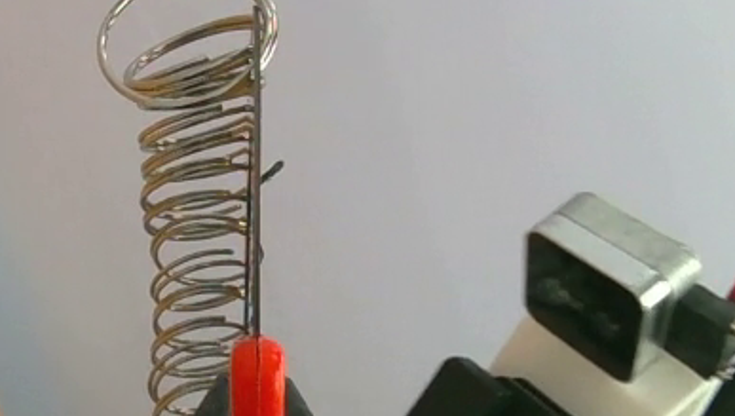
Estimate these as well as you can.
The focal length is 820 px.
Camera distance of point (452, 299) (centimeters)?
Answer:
I'd estimate 74.8 cm.
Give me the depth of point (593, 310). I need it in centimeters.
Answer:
Depth: 23.4 cm.
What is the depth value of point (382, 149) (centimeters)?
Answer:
Close to 74.2 cm.
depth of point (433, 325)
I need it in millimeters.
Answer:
About 748 mm.
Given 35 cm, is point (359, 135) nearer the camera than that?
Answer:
nope
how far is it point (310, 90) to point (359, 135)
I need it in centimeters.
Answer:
The distance is about 5.9 cm.
